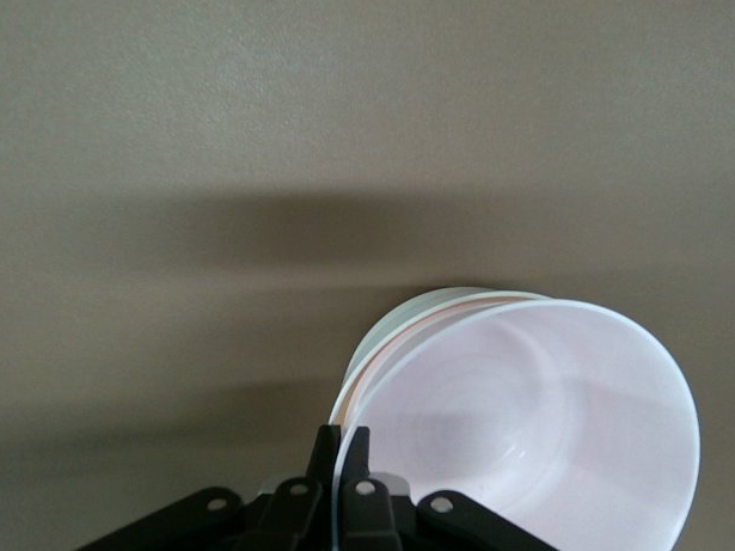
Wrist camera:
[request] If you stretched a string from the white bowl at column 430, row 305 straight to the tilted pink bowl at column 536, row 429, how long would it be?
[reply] 8.7 centimetres
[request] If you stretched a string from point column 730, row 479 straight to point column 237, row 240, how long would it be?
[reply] 30.8 centimetres
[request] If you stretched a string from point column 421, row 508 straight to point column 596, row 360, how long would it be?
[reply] 10.5 centimetres
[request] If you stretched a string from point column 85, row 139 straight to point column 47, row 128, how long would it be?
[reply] 1.2 centimetres
